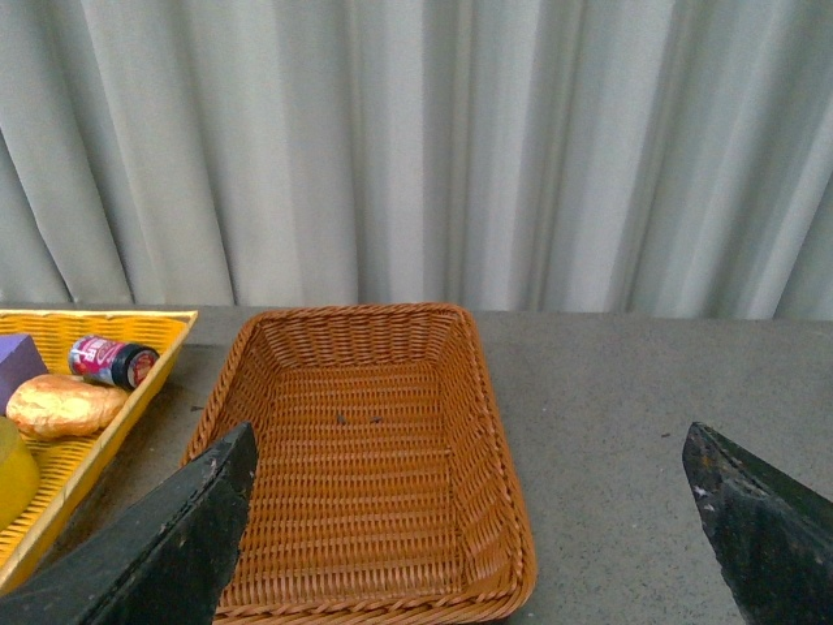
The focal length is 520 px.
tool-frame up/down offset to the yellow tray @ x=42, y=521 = Down 22.8 cm.
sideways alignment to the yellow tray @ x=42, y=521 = Left 26.7 cm.
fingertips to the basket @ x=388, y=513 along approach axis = 19.4 cm.
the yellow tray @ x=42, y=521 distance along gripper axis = 15.9 cm.
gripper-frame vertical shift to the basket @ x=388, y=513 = Down 26.0 cm.
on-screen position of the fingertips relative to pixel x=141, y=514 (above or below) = Above.
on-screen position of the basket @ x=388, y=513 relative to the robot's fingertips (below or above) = Below.
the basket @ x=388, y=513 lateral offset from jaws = Left 3.1 cm.
